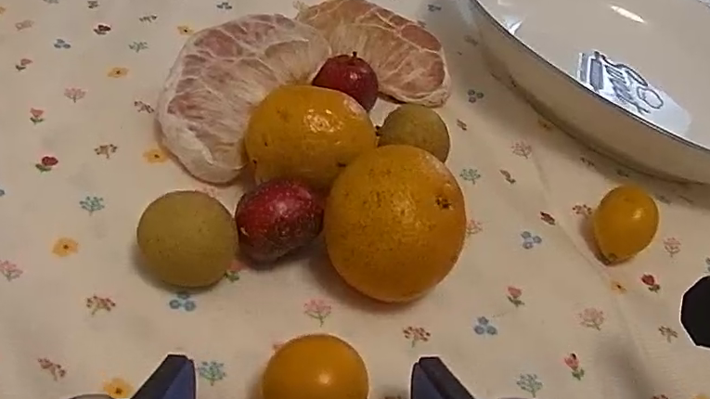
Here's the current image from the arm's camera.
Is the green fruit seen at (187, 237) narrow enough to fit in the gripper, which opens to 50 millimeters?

yes

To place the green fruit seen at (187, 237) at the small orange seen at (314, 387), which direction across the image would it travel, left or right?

right

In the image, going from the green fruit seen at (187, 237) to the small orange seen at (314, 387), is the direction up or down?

down

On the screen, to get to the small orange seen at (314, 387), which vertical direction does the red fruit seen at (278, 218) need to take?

down

